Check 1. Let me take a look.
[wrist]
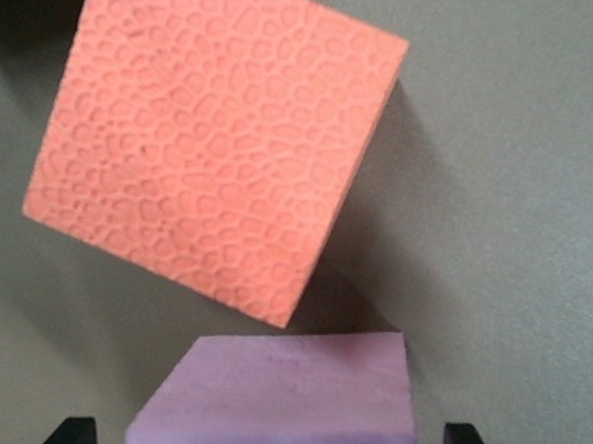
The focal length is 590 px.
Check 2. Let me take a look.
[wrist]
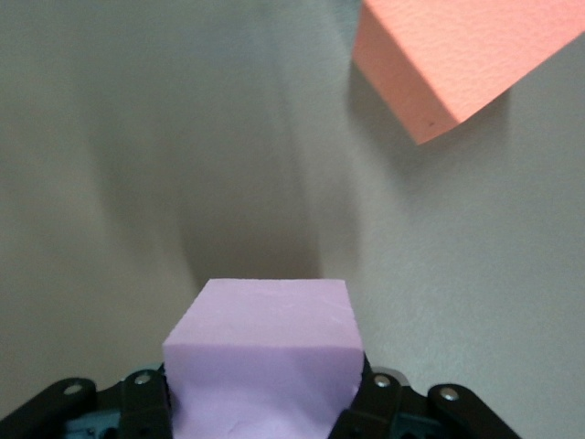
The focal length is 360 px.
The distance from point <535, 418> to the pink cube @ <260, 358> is 187 millimetres.
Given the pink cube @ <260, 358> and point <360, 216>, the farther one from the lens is point <360, 216>.
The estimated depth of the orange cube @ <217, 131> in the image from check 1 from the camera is 114 millimetres.
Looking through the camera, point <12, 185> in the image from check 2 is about 215 millimetres away.
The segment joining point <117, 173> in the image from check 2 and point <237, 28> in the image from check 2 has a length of 107 millimetres.
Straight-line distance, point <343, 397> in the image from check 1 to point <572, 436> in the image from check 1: 89 millimetres.
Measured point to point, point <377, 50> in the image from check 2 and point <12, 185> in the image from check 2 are 224 millimetres apart.
